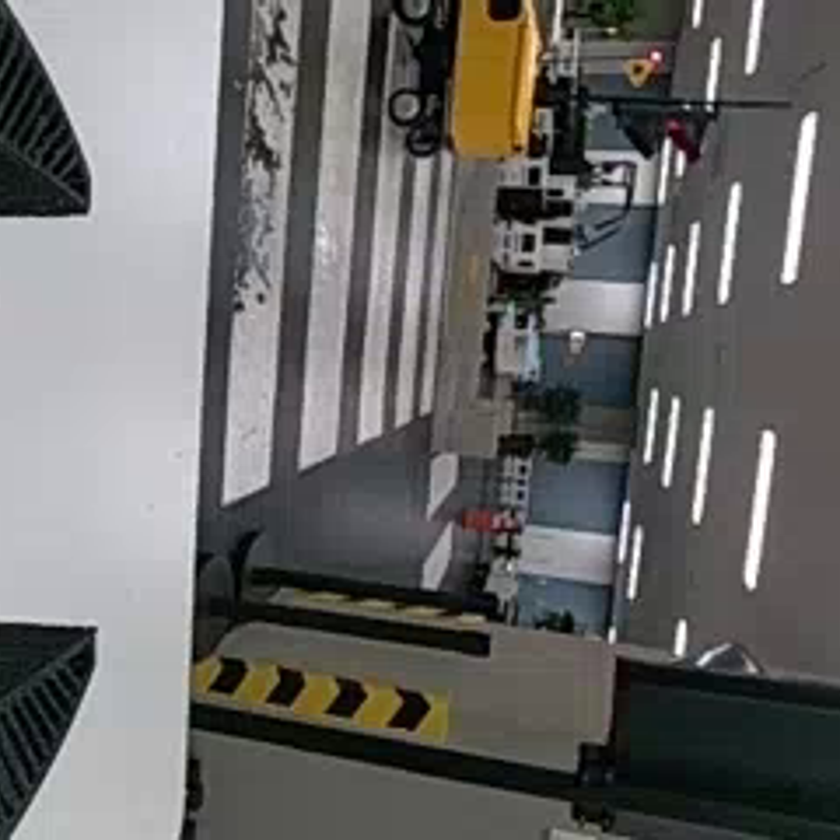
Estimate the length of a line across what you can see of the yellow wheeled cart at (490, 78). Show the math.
Real size: about 60.8 cm
Endpoints: (419, 75), (534, 81)
Size in pixels = sqrt((534 - 419)^2 + (81 - 75)^2) = 115 px
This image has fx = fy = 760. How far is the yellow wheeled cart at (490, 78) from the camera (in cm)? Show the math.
Depth = focal length * real size / size in pixels = 760 * 60.8 / 115 = 401.8 cm
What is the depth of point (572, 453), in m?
12.68
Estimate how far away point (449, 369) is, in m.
6.78
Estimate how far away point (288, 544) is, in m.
3.12
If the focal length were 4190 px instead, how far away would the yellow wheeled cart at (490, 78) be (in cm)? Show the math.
Depth = focal length * real size / size in pixels = 4190 * 60.8 / 115 = 2215.2 cm
